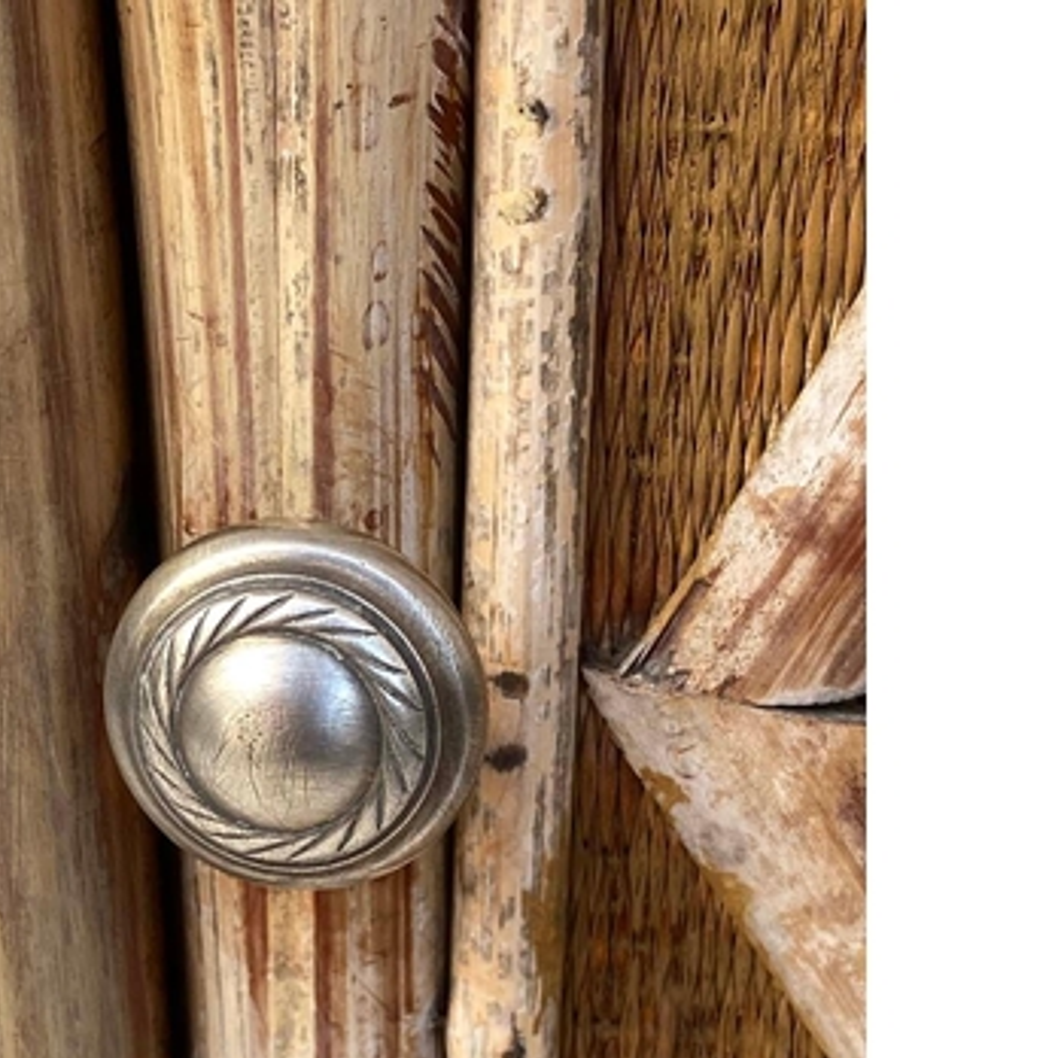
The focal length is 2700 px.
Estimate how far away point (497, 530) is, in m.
0.238
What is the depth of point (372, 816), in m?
0.227
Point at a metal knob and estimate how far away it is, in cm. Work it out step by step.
Location: (296, 703)
Edge pixels: (126, 615), (463, 795)
Size in pixels = √((463 - 126)² + (795 - 615)²) = 382 px
Actual size ≈ 3.2 cm
Distance = focal length × actual size / size in pixels = 2700 × 3.2 / 382 = 22.6 cm
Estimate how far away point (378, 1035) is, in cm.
25.3
